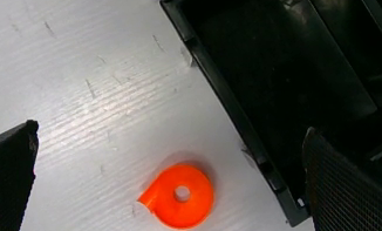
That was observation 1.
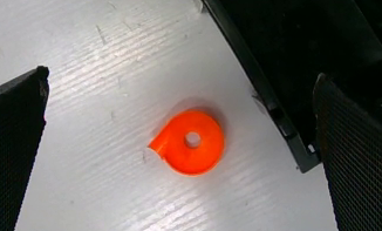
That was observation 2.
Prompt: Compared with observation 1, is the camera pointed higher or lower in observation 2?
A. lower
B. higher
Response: A. lower

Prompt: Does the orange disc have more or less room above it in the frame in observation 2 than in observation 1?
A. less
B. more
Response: A. less

